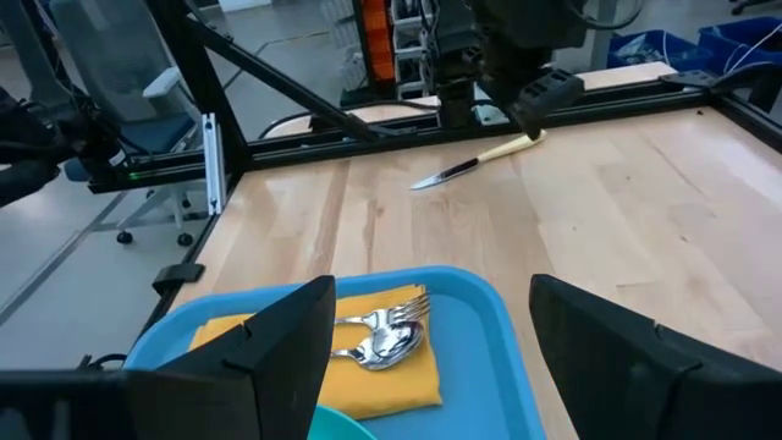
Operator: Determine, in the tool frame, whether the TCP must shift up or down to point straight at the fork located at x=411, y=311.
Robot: In the gripper's own frame, the vertical direction toward the fork located at x=411, y=311 is down.
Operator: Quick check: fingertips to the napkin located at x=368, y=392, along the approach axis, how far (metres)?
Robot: Roughly 0.148 metres ahead of the tips.
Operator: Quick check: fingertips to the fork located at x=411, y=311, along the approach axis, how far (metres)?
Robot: Roughly 0.209 metres ahead of the tips.
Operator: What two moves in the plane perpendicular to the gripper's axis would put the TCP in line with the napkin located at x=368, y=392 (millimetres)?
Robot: Move the gripper 31 millimetres to the left and 181 millimetres down.
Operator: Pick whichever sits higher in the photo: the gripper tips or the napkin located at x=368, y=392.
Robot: The gripper tips are higher in the photo.
